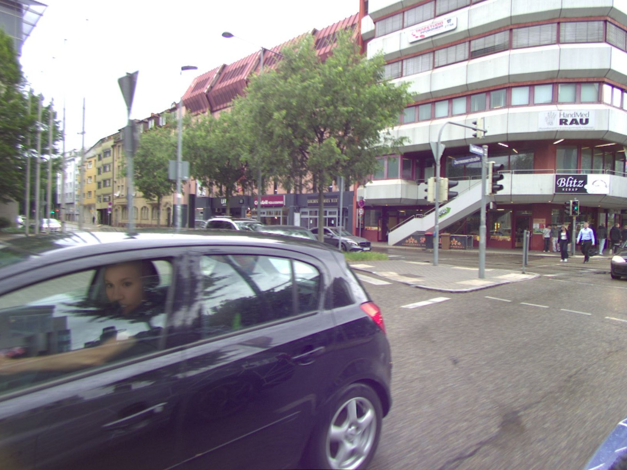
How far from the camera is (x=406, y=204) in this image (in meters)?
31.8

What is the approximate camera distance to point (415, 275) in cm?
1118

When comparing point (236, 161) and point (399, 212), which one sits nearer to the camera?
point (236, 161)

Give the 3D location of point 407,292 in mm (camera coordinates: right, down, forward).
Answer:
(2100, 1243, 8677)

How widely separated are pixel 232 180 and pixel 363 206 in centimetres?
1608

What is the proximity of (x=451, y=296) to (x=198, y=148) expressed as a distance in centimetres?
1590

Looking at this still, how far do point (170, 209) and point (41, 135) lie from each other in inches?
1183

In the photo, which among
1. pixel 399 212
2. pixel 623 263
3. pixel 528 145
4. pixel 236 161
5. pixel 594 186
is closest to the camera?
pixel 623 263

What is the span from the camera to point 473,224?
28.4m

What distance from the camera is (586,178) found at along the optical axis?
22.2 meters

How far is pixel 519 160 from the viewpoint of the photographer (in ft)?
85.4

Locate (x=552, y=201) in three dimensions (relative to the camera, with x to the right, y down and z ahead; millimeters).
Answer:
(15339, -2088, 24696)

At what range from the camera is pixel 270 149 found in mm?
17563

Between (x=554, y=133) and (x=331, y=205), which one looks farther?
(x=331, y=205)

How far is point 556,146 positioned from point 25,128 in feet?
102

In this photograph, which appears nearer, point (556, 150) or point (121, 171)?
point (556, 150)

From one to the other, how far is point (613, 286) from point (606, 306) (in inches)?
120

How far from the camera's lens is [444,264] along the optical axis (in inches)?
544

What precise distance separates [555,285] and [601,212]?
23.3 m

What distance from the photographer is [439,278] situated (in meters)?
10.4

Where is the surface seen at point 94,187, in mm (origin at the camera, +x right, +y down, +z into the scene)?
(-44581, -9249, 79650)

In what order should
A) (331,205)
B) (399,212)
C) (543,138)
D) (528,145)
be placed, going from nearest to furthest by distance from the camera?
(543,138) < (528,145) < (399,212) < (331,205)

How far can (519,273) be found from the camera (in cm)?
1155
